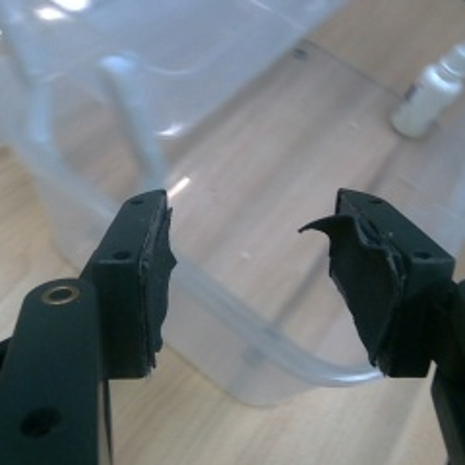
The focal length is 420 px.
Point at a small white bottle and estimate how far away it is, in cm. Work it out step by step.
Position in the image: (433, 92)
Edges: (423, 70), (455, 98)
Span in pixels = sqrt((455 - 423)^2 + (98 - 70)^2) = 43 px
True span ≈ 3.2 cm
Distance = focal length * true span / span in pixels = 420 * 3.2 / 43 = 31.3 cm
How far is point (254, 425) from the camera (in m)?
0.219
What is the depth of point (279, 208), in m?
0.292
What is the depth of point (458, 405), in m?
0.071
